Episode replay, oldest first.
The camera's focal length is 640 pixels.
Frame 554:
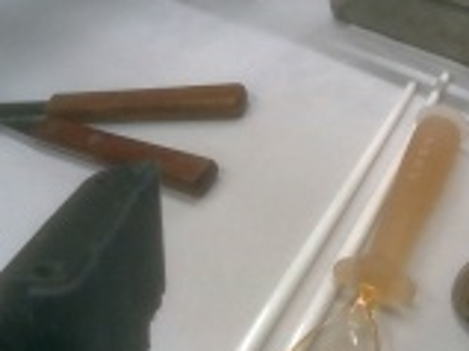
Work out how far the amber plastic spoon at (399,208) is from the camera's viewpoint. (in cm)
21.5

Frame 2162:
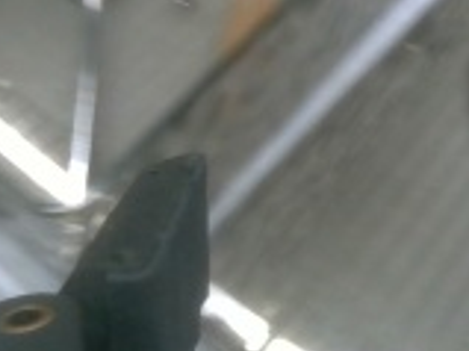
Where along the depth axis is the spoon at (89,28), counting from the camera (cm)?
29.0

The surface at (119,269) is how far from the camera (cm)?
7.2

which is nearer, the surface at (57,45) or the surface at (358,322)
surface at (358,322)

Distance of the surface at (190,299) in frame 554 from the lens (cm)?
22.7

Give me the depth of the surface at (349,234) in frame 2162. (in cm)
24.2

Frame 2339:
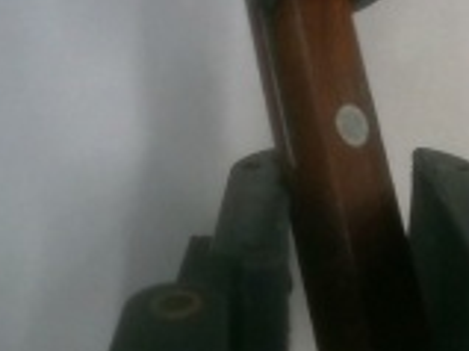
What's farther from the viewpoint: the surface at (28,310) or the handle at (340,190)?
surface at (28,310)

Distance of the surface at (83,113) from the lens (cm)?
11.0

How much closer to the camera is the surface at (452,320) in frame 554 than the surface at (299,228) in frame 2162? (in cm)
4.8

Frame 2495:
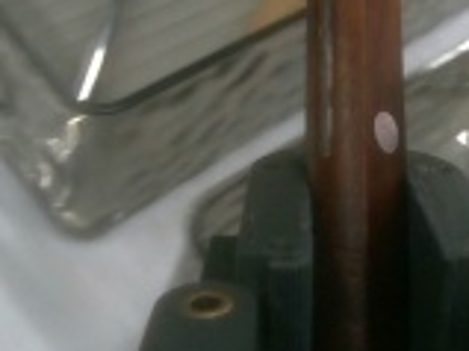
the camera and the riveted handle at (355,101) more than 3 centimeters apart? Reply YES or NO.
YES.

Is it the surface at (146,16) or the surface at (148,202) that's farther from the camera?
surface at (146,16)

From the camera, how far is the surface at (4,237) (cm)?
21.1

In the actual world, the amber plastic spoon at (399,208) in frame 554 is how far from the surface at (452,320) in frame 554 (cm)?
4.1

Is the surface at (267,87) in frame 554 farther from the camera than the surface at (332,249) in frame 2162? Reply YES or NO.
YES.

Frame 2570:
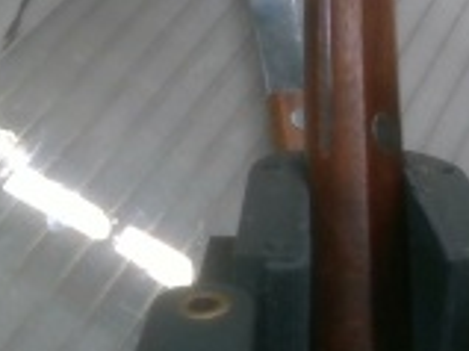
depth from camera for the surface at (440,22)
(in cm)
21.1

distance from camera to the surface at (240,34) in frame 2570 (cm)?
19.5

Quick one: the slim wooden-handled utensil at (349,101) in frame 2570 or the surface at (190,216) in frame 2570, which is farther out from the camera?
surface at (190,216) in frame 2570

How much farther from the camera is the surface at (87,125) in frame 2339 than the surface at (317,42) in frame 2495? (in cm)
3.0

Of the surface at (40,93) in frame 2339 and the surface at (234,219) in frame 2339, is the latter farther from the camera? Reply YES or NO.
NO.

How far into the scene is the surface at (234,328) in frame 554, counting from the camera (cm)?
21.4

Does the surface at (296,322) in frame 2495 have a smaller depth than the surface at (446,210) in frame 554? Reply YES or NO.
YES.

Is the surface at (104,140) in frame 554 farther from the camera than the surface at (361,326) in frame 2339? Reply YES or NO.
YES.

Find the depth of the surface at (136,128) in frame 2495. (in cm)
17.0

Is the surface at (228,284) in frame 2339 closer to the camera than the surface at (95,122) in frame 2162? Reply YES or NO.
YES.

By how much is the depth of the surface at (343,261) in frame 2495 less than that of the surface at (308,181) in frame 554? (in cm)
17.8

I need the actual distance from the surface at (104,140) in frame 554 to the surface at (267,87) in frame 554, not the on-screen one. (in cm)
7.8

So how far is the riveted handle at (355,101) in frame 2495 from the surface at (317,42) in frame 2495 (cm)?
1.0

